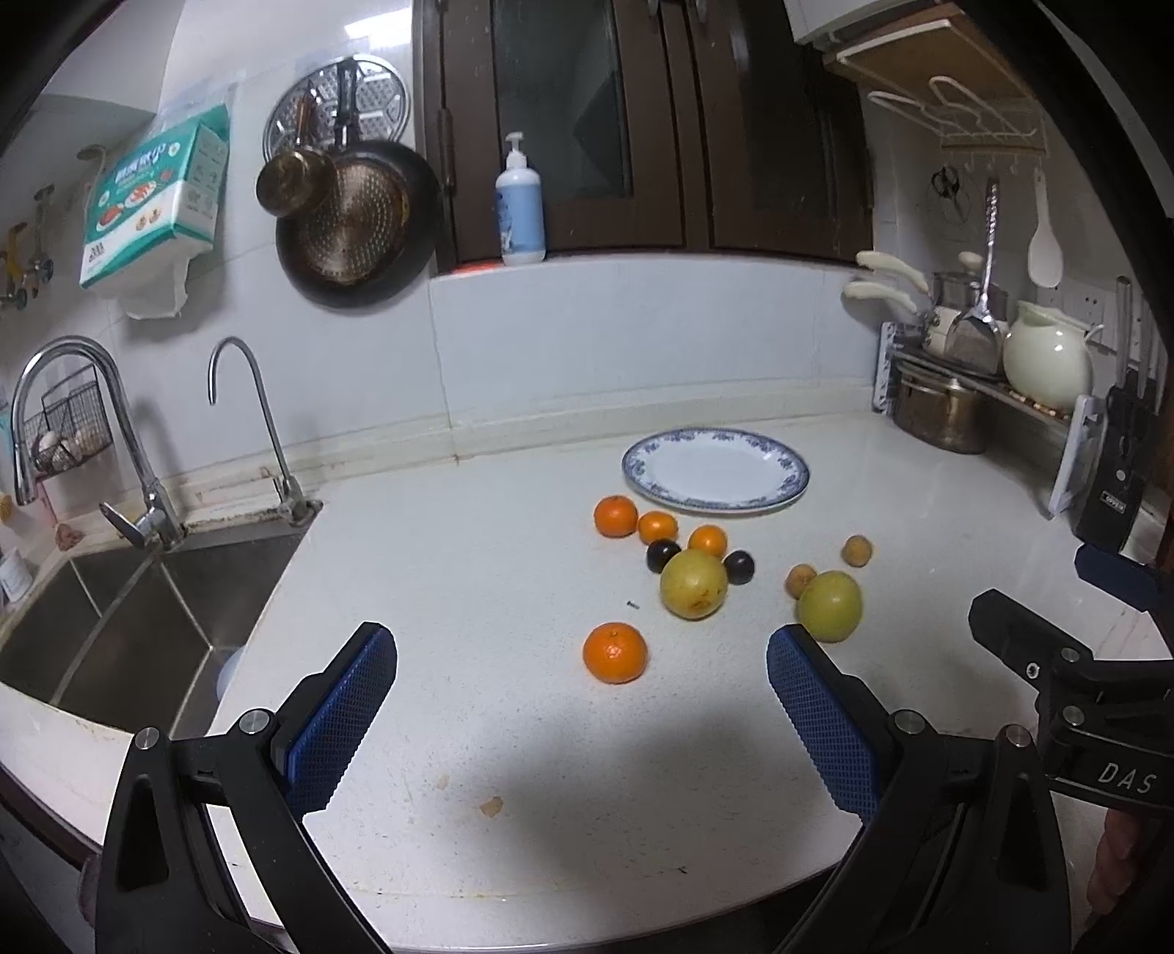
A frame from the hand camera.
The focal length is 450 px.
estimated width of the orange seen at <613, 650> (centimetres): 3.9
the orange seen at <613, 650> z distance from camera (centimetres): 25.5
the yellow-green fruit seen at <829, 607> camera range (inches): 10.2
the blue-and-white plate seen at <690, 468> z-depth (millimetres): 516
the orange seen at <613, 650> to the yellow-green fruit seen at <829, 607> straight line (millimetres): 146
